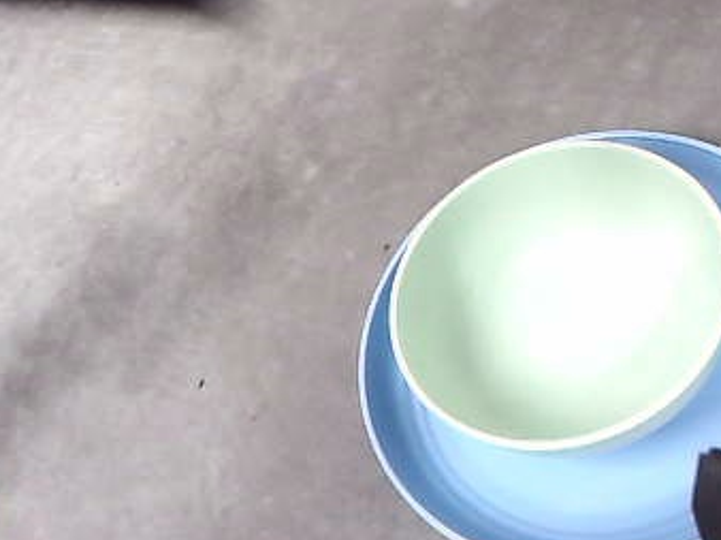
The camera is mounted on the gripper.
Say the blue plate near (596, 511) slides left. Does it end up farther from the gripper? (yes/no)
=> No.
Left or right: which lateral move takes the gripper away from the pale green bowl near (564, 291)?
=> Left.
Image question: is the pale green bowl near (564, 291) up or down from the blue plate near (596, 511)?
=> Up.
Does moving the gripper forward 100 mm result in the fingertips passing the pale green bowl near (564, 291)? (yes/no)
=> No.
